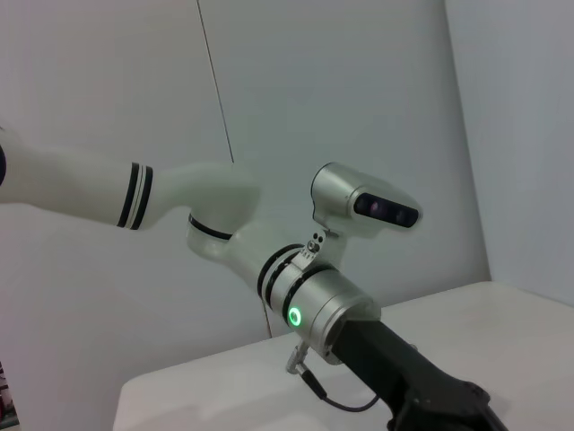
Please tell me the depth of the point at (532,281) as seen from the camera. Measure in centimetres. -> 77.8
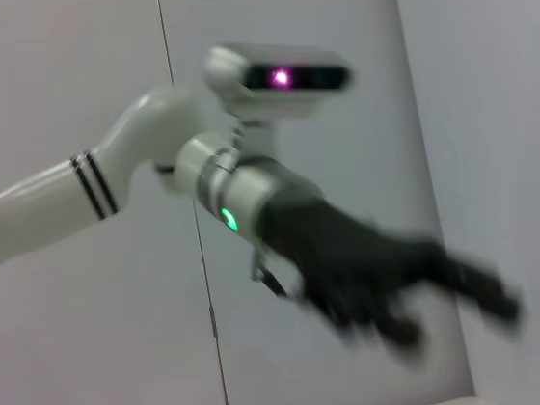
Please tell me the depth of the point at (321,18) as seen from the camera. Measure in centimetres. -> 88.4
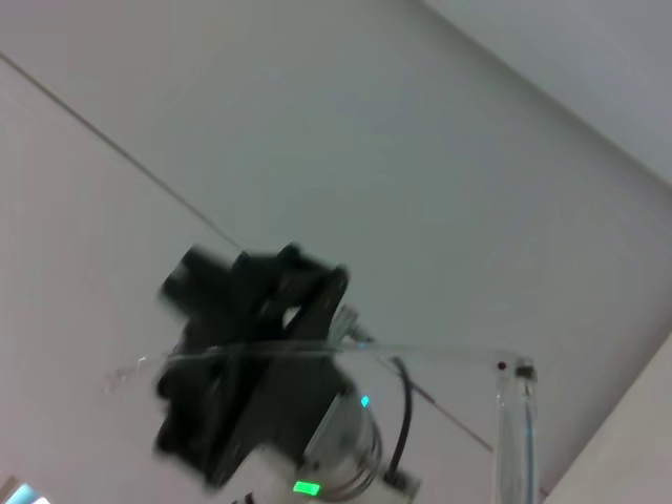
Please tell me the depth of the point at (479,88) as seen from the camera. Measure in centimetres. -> 75.5
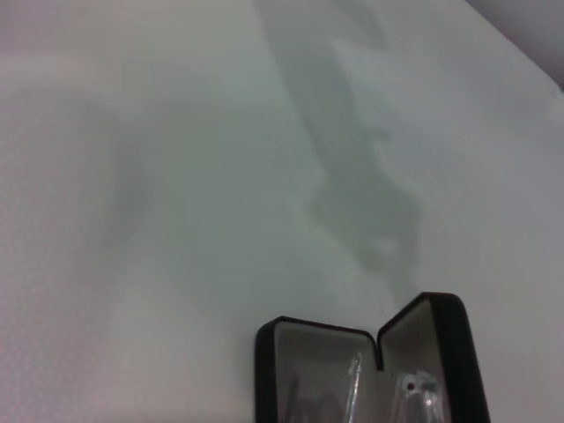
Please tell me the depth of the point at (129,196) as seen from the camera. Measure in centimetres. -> 25.1
